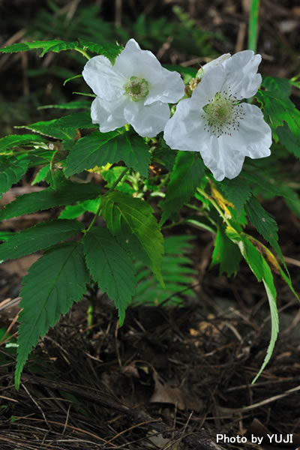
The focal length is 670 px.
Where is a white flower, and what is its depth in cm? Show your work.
Pixel: (223, 116)
Endpoints: (215, 178), (239, 52)
Size in pixels = √((239 − 215)² + (178 − 52)²) = 128 px
Actual size ≈ 4.3 cm
Distance = focal length × actual size / size in pixels = 670 × 4.3 / 128 = 22.5 cm
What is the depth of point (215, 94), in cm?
22.5
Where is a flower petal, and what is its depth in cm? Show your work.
Pixel: (253, 133)
Endpoints: (249, 104), (255, 157)
Size in pixels = √((255 − 249)² + (157 − 104)²) = 53 px
Actual size ≈ 1.8 cm
Distance = focal length × actual size / size in pixels = 670 × 1.8 / 53 = 22.8 cm
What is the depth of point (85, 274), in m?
0.222
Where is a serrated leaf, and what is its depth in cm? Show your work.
Pixel: (260, 276)
Endpoints: (245, 235), (268, 361)
Size in pixels = √((268 − 245)² + (361 − 235)²) = 128 px
Actual size ≈ 4.4 cm
Distance = focal length × actual size / size in pixels = 670 × 4.4 / 128 = 23.0 cm
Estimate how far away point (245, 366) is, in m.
0.304
